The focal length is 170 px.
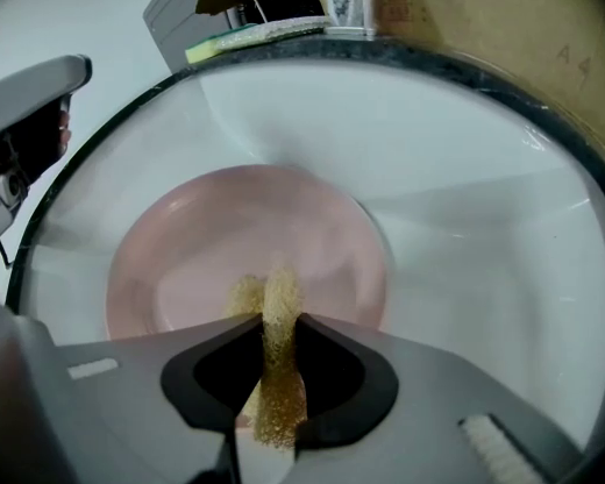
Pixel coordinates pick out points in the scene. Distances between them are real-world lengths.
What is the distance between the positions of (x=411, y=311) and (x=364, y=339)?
0.354 feet

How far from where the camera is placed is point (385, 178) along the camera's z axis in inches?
5.82

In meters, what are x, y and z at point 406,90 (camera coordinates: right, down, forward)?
(0.071, -0.097, 0.084)

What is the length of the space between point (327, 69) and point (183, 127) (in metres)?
0.217

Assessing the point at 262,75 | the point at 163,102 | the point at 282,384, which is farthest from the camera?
the point at 163,102

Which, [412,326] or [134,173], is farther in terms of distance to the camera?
[134,173]

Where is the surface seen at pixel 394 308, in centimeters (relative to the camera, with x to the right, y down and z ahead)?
(8.9, 6.5, 15.8)

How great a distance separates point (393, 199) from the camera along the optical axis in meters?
0.157

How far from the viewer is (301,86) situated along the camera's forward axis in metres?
0.123

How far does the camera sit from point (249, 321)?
91 millimetres

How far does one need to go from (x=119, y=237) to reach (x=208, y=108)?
236 mm

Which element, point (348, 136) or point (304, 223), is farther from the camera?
point (304, 223)

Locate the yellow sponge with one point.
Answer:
(272,286)

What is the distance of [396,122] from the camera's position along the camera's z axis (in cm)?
10.7

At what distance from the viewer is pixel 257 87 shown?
0.476 ft

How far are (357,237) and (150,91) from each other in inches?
12.61

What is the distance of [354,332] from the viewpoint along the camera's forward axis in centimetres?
8.2

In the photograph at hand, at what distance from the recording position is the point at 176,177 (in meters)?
0.207
